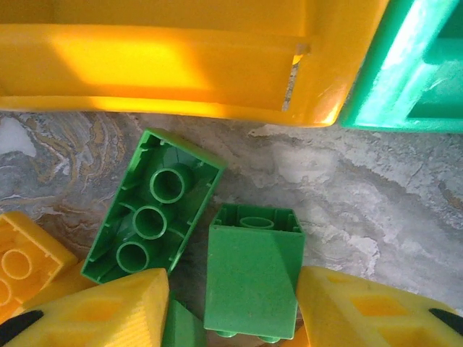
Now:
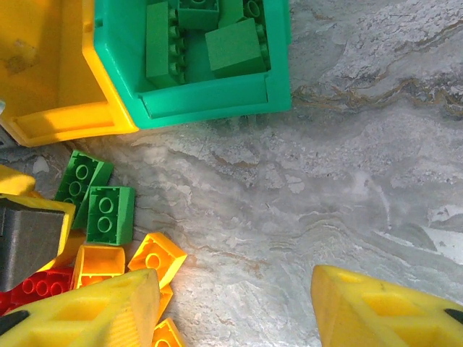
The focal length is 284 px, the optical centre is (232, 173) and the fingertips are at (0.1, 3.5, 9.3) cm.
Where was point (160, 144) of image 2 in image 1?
[323, 144]
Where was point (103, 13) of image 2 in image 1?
out of view
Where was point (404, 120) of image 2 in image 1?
out of view
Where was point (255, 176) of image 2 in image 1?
out of view
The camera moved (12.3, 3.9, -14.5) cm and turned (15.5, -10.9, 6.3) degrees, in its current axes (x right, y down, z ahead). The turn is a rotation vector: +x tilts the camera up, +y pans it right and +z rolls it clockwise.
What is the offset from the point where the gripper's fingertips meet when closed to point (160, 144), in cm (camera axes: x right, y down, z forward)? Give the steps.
Same point in image 1: (323, 144)
Lens distortion: small
Corrected for the turn = (323, 144) rotated by (-15.5, 10.9, -6.3) degrees = (388, 208)
Shift in x = 388 − 160 = 228 px
Pixels from centre = 388 − 232 = 156 px
Depth = (focal length × move right − pixels from centre × move ahead) / shift = (284 × 12.3 − 156 × (-14.5)) / 228 = (3493.2 − (-2262)) / 228 = 5755.2 / 228 = 25.2 cm
Right of the camera = (x − centre x) × depth / focal length = (160 − 232) × 25.2 / 284 = -6.4 cm
Down from the camera = (y − centre y) × depth / focal length = (144 − 173) × 25.2 / 284 = -2.6 cm
From the fingertips = (right, down, depth) − fingertips = (-6.4, -2.6, 25.2) − (0.1, 3.5, 9.3) = (-6.5, -6.1, 15.9) cm
Between the fingers? no
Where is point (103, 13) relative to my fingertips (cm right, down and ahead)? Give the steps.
Same point in image 1: out of view, so can't triangulate
Estimated depth ≈ 18.2 cm
Right of the camera ≈ -8.4 cm
Down from the camera ≈ -10.5 cm
From the fingertips = (right, down, depth) − fingertips = (-8.4, -10.5, 18.2) − (0.1, 3.5, 9.3) = (-8.5, -14.0, 8.9) cm
Between the fingers? no
